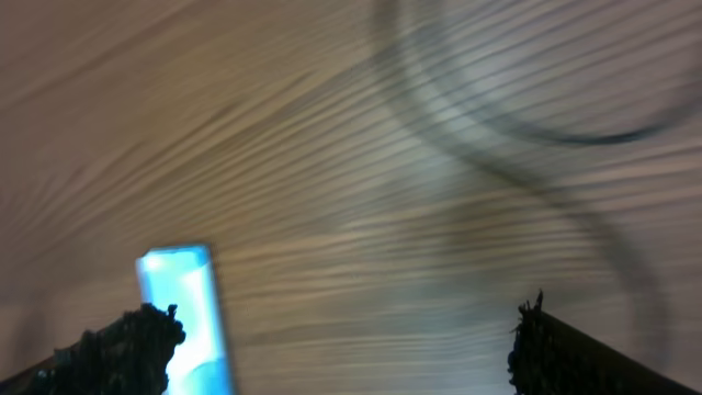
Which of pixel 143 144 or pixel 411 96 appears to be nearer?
pixel 411 96

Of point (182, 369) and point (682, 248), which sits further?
point (182, 369)

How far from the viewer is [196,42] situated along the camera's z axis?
30.1cm

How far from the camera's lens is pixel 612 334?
0.736 ft

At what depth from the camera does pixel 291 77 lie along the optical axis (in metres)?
0.277

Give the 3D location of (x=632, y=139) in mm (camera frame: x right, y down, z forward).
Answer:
(171, -34, 212)

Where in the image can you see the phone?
[184, 318]

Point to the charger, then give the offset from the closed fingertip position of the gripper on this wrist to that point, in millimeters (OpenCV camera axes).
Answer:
(570, 138), offset (140, -71, 127)

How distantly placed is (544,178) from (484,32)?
103 millimetres

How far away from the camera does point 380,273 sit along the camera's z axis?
26.8 cm

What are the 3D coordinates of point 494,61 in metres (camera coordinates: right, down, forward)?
(0.096, -0.088, 0.232)

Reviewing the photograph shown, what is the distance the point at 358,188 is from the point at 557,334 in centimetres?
19.8

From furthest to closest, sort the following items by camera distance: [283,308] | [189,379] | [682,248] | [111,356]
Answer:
[189,379], [283,308], [682,248], [111,356]

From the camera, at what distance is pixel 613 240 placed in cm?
22.0

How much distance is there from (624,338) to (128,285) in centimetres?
40.9

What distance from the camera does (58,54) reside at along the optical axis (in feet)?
1.150

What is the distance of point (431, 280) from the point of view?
257mm

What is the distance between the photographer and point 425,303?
25.9 centimetres
